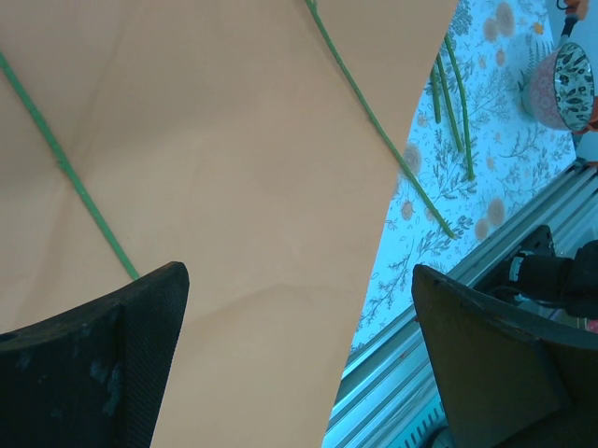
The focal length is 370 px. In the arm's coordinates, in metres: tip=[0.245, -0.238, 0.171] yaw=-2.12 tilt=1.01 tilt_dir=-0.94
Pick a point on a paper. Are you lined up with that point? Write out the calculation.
Paper: at (212, 128)
Spot straight below the gripper: (194, 254)
Gap right in the picture ≈ 0.012 m
Gap up in the picture ≈ 0.100 m
Picture right, in the arm's axes = (cos(yaw), sin(yaw)) = (cos(-2.12), sin(-2.12)) = (-0.522, -0.853)
Picture up, in the arm's axes = (-sin(yaw), cos(yaw)) = (0.853, -0.522)
Move = gap right · picture right + gap up · picture up = 0.012 · (-0.522, -0.853) + 0.100 · (0.853, -0.522) = (0.079, -0.062) m
New position = tip + move = (0.245, -0.238) + (0.079, -0.062) = (0.324, -0.300) m
Length of the move = √(0.079² + (-0.062)²) = 0.100 m
Lined up (within 0.02 m)? 0.100 ≥ 0.02, so no
